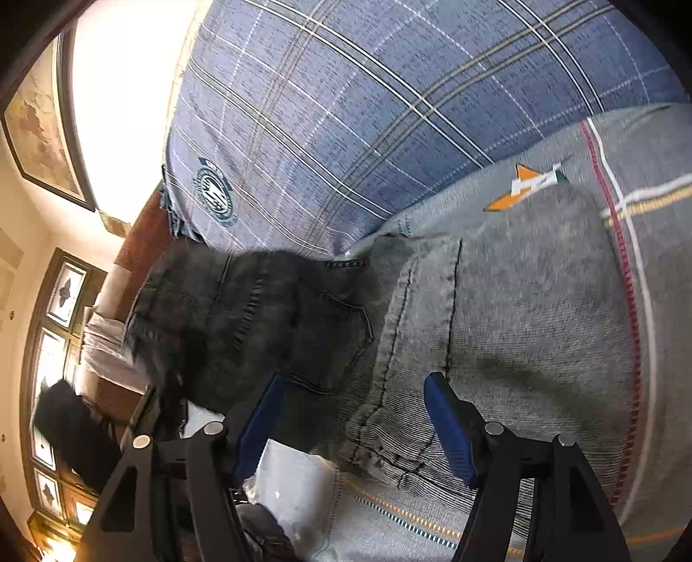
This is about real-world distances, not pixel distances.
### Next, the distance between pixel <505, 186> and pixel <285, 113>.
About 11.2 inches, straight-line.

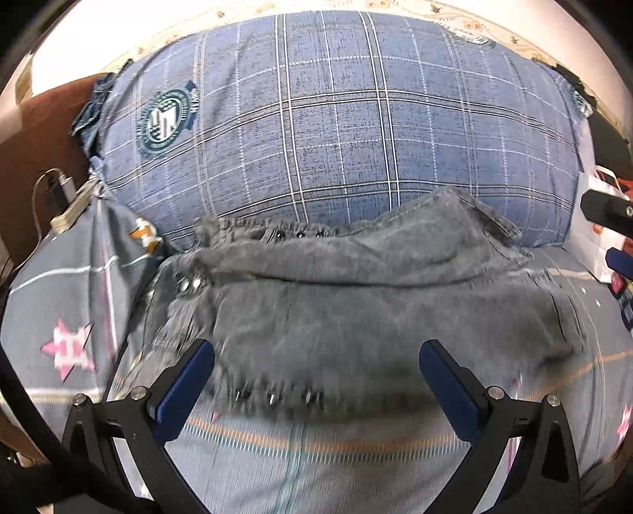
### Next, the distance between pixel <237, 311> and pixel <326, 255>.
About 5.0 inches, straight-line.

